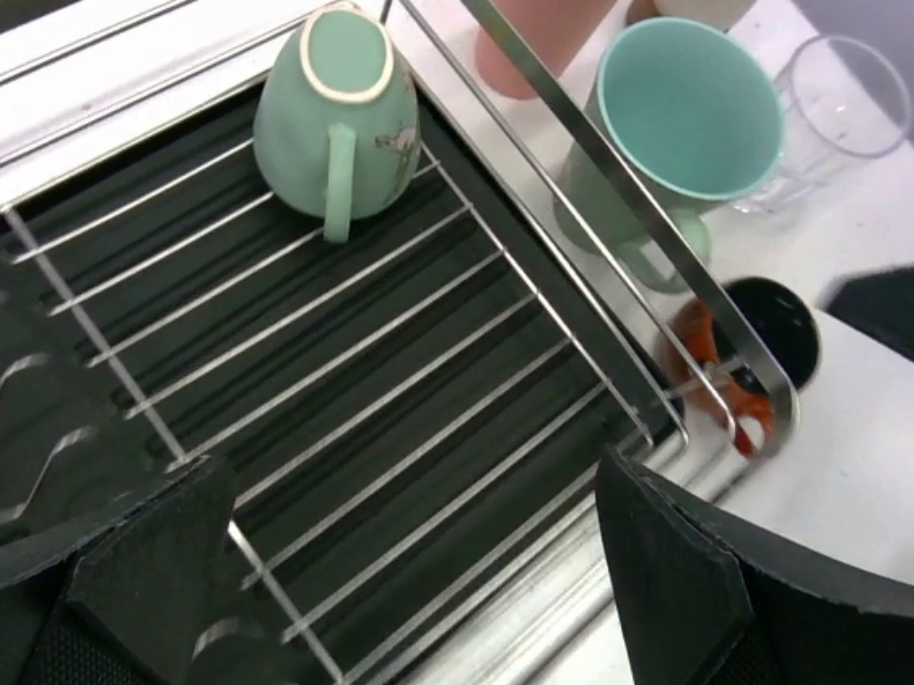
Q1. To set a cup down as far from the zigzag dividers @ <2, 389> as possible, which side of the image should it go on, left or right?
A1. Right

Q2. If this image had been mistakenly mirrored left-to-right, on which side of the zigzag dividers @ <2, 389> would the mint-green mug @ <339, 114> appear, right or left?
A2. Left

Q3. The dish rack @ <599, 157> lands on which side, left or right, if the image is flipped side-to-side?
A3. Left

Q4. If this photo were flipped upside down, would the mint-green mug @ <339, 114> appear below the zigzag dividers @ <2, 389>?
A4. Yes

